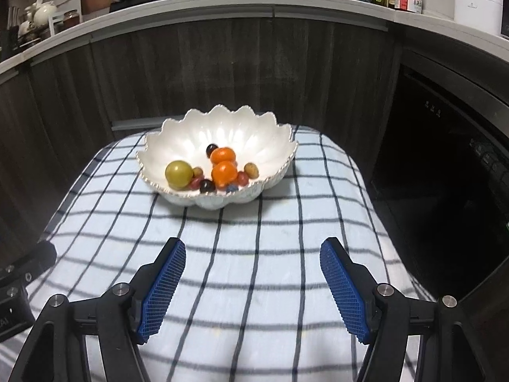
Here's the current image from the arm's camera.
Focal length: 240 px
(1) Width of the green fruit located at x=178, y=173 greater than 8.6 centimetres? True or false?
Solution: False.
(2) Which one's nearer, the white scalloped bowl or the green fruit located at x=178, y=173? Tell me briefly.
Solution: the green fruit
